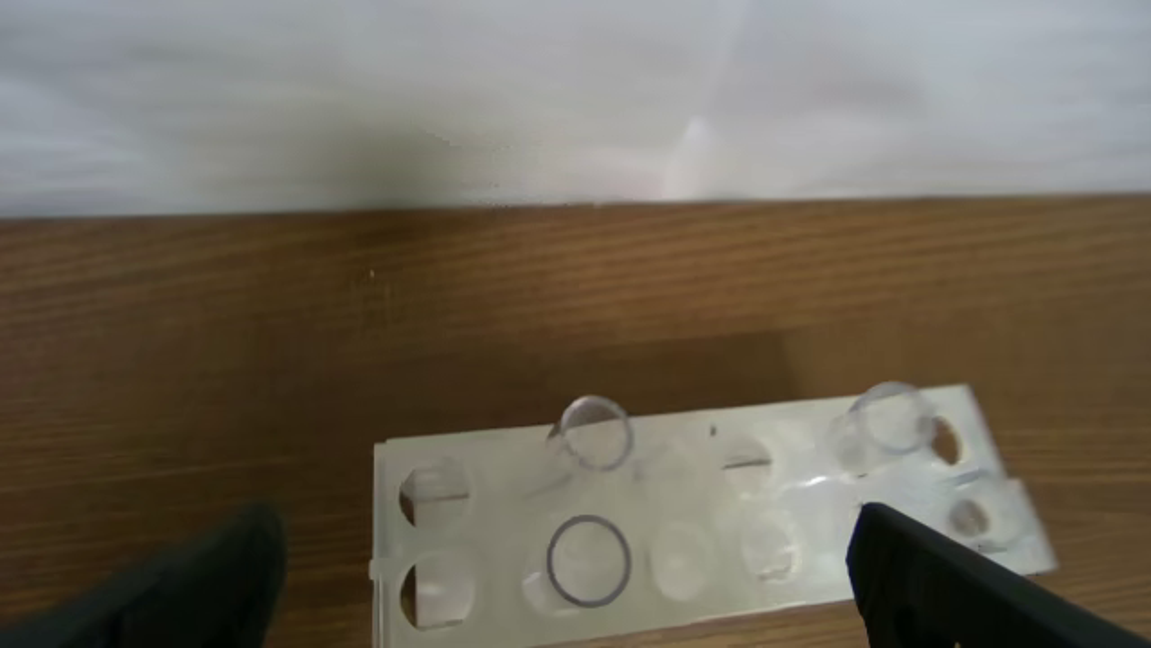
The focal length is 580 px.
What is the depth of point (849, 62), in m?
0.242
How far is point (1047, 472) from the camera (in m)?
0.270
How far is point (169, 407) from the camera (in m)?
0.240
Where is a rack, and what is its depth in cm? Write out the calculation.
Pixel: (700, 522)
Opposite edges: (372, 549), (998, 458)
Span in the image = √((998 - 372)² + (549 - 458)²) = 633 px
Physical span ≈ 18.3 cm
Depth = focal length × physical span / span in the image = 580 × 18.3 / 633 = 16.8 cm
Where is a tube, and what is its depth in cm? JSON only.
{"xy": [885, 418], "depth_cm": 16.7}
